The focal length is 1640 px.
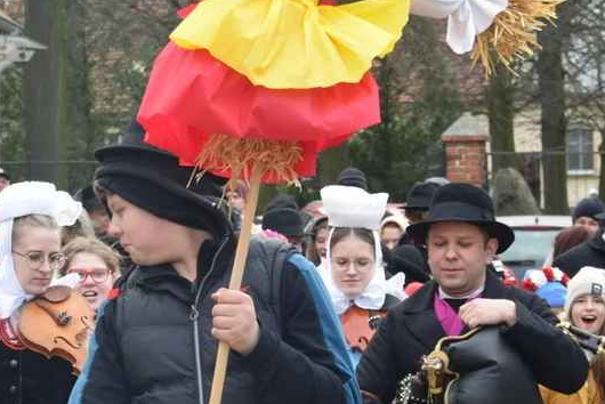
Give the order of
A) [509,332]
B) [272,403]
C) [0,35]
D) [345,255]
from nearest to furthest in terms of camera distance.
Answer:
1. [272,403]
2. [509,332]
3. [345,255]
4. [0,35]

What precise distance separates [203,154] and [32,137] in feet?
63.4

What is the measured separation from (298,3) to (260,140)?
0.37m

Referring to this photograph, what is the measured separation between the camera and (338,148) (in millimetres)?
29061

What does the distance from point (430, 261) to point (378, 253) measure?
5.95ft

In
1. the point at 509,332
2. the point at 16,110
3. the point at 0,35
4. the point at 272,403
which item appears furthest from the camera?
the point at 16,110

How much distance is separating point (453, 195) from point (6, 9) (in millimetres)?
27295

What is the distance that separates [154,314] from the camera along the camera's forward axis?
4037 millimetres

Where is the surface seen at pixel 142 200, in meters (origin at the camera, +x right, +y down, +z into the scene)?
(-0.40, 0.00, 4.09)

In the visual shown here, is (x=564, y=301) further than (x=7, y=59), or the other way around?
(x=7, y=59)

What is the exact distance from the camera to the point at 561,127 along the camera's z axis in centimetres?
3650

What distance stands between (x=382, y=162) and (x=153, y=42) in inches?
228

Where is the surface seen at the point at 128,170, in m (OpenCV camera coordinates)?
(-0.43, -0.08, 4.10)

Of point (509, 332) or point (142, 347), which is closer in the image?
point (142, 347)

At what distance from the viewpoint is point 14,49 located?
1941cm

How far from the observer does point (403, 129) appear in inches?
1365

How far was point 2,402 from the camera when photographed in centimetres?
568

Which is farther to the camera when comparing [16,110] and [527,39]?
[16,110]

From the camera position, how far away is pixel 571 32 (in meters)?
33.6

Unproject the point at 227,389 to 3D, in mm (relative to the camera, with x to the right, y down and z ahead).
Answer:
(-179, 449, 3959)

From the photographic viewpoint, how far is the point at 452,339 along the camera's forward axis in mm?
5577

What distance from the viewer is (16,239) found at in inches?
230

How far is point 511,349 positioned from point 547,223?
1252 centimetres
